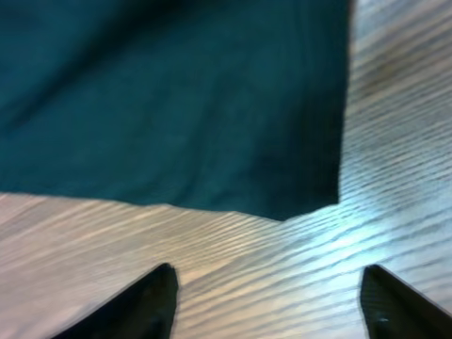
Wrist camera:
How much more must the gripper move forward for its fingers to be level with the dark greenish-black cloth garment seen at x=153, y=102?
88 millimetres
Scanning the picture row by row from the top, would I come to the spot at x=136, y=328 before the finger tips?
No
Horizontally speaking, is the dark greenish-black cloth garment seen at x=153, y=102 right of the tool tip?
No
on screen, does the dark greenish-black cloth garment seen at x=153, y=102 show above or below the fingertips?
Above
